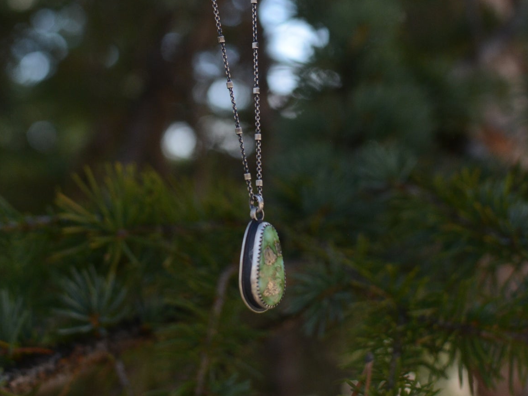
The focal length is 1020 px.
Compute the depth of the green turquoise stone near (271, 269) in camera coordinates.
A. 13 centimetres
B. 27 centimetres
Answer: B.
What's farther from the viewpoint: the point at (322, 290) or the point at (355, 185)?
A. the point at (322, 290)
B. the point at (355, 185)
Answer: B.
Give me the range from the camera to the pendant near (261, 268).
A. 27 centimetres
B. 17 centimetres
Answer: A.
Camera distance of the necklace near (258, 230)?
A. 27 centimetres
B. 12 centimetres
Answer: A.
